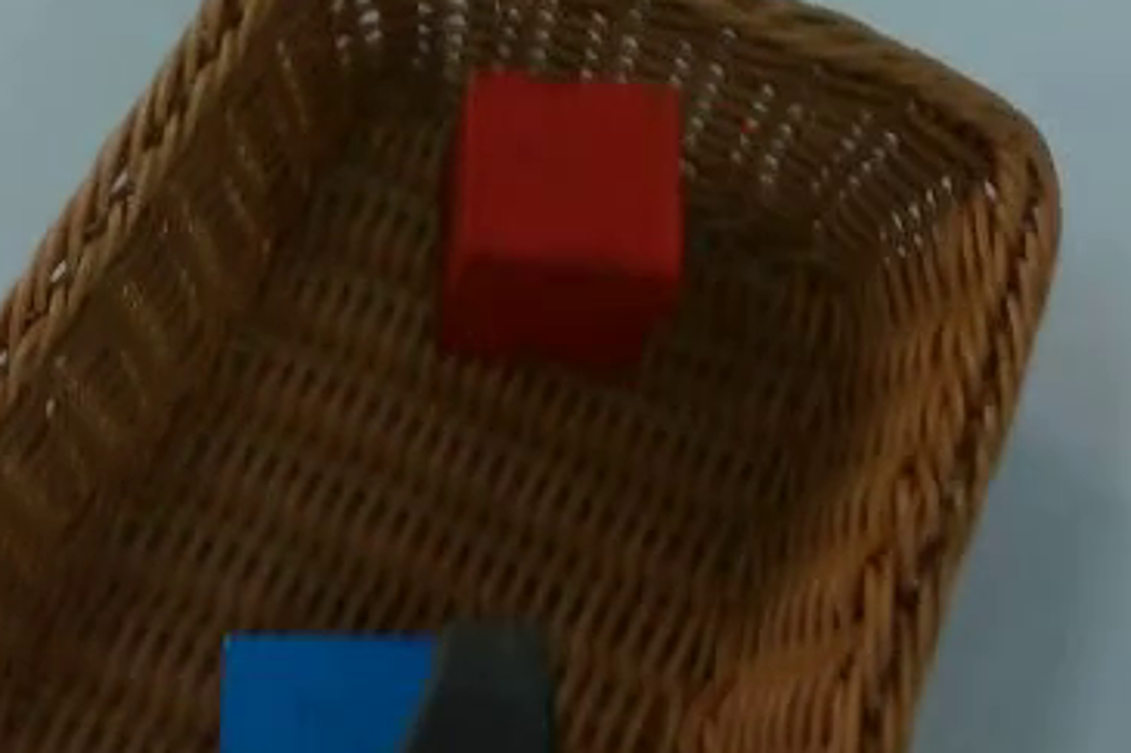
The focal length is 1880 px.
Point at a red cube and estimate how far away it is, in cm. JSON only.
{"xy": [562, 252], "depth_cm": 40.6}
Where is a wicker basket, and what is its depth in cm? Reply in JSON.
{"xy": [206, 432], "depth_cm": 42.9}
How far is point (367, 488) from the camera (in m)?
0.43
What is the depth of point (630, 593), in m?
0.42
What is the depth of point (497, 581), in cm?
42.1
